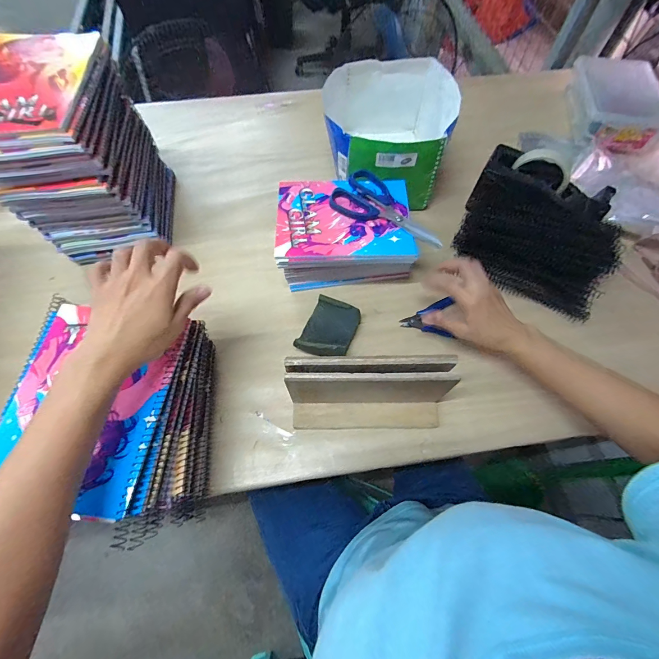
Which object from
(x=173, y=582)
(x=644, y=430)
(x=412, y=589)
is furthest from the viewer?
(x=173, y=582)

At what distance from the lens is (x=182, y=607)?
43.65 inches

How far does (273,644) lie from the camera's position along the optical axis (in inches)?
41.61

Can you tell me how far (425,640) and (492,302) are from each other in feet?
1.165

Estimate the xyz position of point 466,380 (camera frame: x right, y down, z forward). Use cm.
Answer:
(20.1, 7.5, 47.4)

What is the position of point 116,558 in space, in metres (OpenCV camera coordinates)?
(-0.757, 0.815, 1.146)

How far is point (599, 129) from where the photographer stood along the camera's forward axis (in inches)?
26.23

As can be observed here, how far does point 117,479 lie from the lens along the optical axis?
286 millimetres

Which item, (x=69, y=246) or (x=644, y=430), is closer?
(x=644, y=430)

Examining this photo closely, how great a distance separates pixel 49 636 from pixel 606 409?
168.0 centimetres

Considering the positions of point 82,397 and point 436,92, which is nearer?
point 82,397

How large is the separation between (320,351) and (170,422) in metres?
0.208

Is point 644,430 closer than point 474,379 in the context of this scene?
Yes

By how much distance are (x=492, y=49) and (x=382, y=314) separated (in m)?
1.428

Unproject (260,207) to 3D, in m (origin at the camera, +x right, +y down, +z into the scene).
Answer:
(-0.131, -0.232, 0.613)

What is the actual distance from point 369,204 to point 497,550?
434mm

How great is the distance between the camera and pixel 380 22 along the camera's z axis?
2.124m

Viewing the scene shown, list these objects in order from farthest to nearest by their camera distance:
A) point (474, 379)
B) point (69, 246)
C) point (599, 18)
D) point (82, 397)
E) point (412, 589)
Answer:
1. point (599, 18)
2. point (69, 246)
3. point (474, 379)
4. point (82, 397)
5. point (412, 589)

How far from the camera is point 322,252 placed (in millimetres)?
455

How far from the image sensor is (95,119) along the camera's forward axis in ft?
1.338

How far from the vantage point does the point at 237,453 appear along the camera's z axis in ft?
1.402

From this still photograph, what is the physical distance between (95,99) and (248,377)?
412 mm

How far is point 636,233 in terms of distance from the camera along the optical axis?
58.8 centimetres
